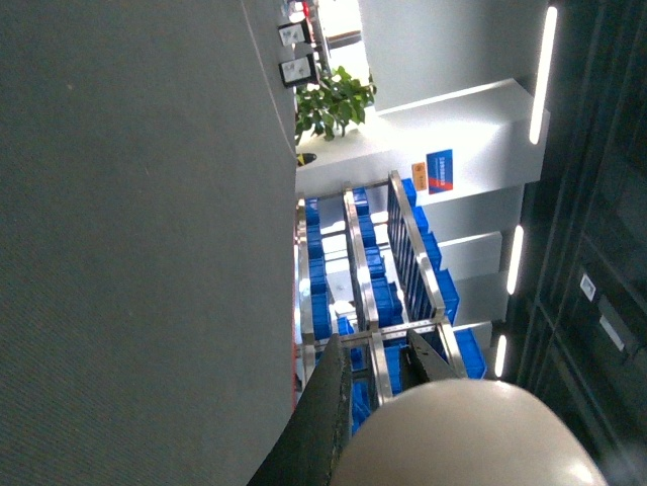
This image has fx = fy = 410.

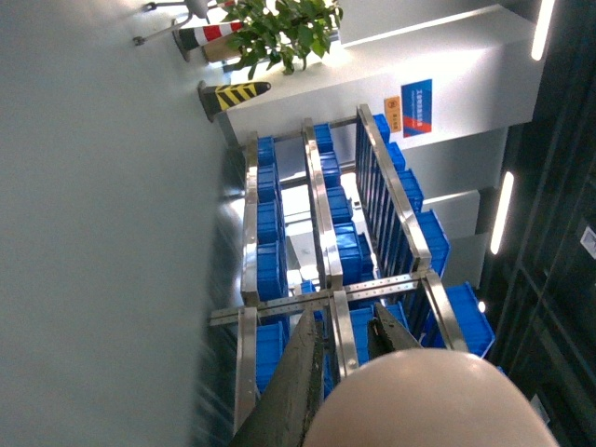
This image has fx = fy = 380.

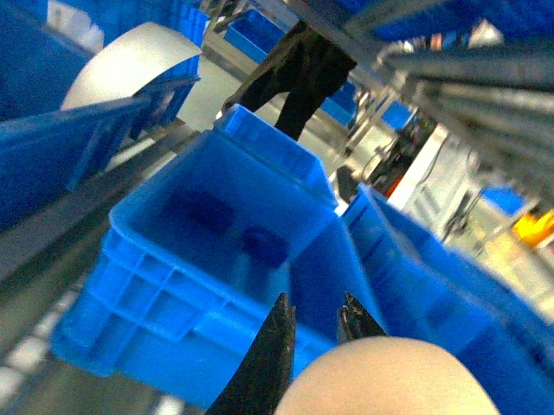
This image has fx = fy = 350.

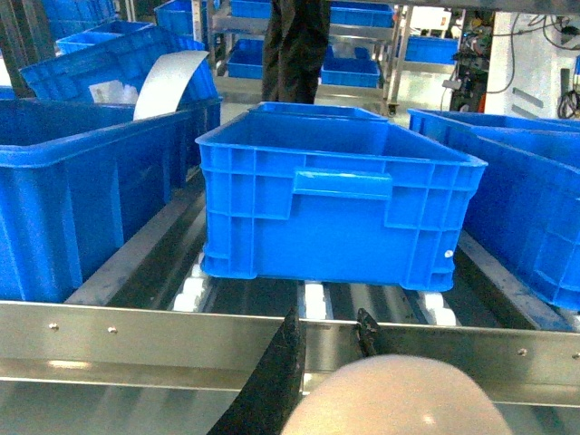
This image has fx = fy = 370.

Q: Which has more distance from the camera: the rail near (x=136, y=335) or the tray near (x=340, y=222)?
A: The tray
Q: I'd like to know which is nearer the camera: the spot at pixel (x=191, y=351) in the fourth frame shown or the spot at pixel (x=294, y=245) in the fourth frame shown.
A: The spot at pixel (x=191, y=351) in the fourth frame shown
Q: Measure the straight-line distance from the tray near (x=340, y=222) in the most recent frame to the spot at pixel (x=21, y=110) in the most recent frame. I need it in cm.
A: Around 67.6 cm
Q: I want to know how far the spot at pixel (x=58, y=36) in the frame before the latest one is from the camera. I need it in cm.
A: Around 58.2 cm
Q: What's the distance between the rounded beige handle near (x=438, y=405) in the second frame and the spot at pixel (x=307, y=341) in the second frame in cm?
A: Around 3.1 cm
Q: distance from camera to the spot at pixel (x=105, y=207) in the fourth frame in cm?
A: Around 42.6 cm
